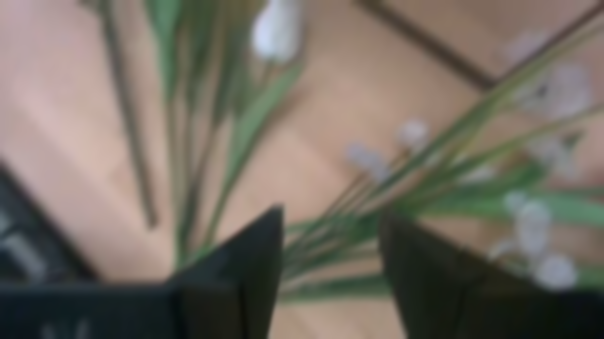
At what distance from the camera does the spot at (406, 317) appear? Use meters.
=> around 0.082 m
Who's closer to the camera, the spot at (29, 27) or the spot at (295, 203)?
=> the spot at (295, 203)
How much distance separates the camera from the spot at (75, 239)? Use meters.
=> around 0.243 m
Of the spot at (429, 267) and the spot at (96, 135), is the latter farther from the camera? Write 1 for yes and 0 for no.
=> 1
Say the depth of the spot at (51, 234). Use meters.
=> around 0.244 m
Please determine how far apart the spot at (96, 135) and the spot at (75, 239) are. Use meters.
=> around 0.086 m
